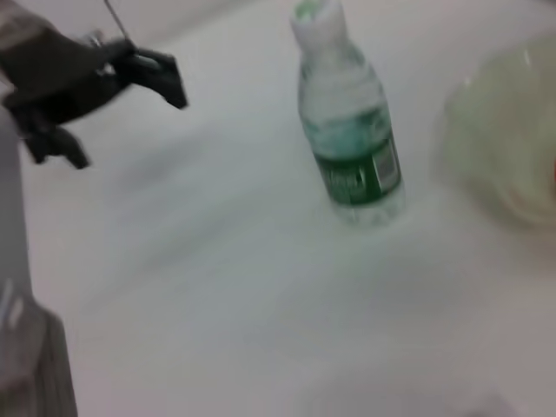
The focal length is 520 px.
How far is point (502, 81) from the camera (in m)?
0.421
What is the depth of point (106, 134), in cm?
61.5
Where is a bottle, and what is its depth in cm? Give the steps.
Position in the image: (353, 142)
Edge pixels: (301, 119), (387, 102)
Span in the image = √((387 - 301)² + (119 - 102)²) = 88 px
Actual span ≈ 5.8 cm
Depth = focal length × actual span / span in the image = 520 × 5.8 / 88 = 34.3 cm
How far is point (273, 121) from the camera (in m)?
0.536
